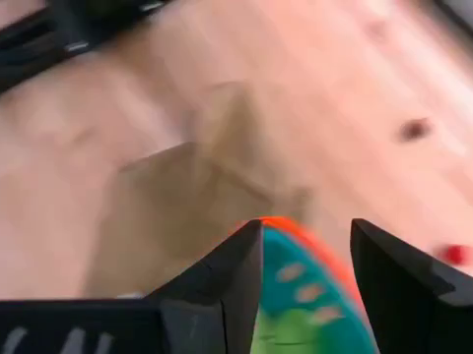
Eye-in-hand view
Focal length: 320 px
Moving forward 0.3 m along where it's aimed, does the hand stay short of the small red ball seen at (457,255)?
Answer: nope
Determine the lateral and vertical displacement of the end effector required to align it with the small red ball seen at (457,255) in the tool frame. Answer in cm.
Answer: right by 17; down by 14
